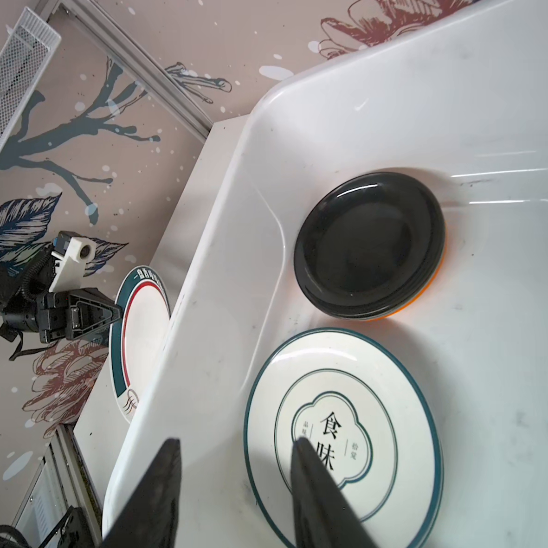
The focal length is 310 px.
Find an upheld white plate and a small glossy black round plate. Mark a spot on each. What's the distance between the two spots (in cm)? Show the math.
Upheld white plate: at (334, 391), depth ≈ 29.8 cm
Small glossy black round plate: at (371, 235), depth ≈ 32.4 cm
Gap across the image ≈ 15.0 cm
Depth gap = 32.4 - 29.8 = 2.6 cm
Straight-line distance = sqrt(gap across the image^2 + depth gap^2) = sqrt(15.0^2 + 2.6^2) = 15.2 cm
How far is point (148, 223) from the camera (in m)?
0.747
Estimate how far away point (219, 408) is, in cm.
33.3
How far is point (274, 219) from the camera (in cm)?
35.6
